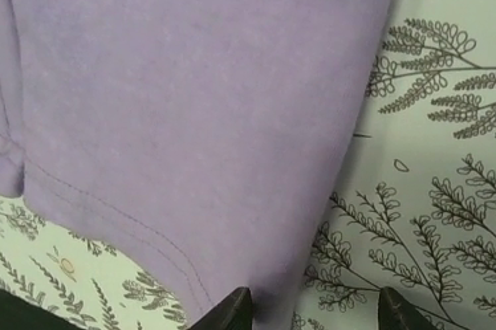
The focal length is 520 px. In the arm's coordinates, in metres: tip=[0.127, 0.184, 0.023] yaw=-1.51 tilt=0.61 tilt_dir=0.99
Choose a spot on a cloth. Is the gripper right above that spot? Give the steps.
Cloth: at (146, 70)
Spot straight below the gripper: (333, 278)
Gap right in the image: about -0.058 m
Gap up in the image: about 0.057 m
Image right, in the arm's axes = (cos(yaw), sin(yaw)) = (cos(-1.51), sin(-1.51)) = (0.061, -0.998)
Image up, in the arm's axes = (-sin(yaw), cos(yaw)) = (0.998, 0.061)
Move = gap right * image right + gap up * image up = -0.058 * (0.061, -0.998) + 0.057 * (0.998, 0.061) = (0.053, 0.061) m
Target = tip + move = (0.127, 0.184) + (0.053, 0.061) = (0.180, 0.245) m
Length of the move = sqrt(0.053^2 + 0.061^2) = 0.081 m
Lined up (within 0.02 m)? 0.081 >= 0.02, so no
